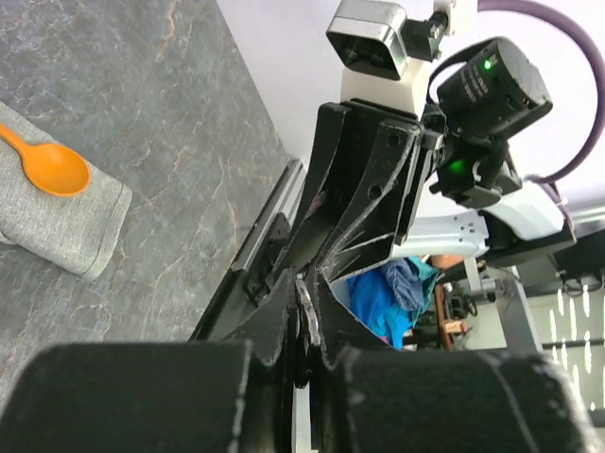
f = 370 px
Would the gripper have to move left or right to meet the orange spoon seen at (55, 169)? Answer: left
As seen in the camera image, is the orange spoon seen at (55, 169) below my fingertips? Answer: no
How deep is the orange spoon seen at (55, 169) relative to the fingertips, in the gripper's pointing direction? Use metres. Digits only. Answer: 0.133
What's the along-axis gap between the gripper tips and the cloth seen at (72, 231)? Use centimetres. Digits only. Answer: 10.1
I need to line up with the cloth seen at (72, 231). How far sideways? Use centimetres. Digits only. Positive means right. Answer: -18.3
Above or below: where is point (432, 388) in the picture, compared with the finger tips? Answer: below
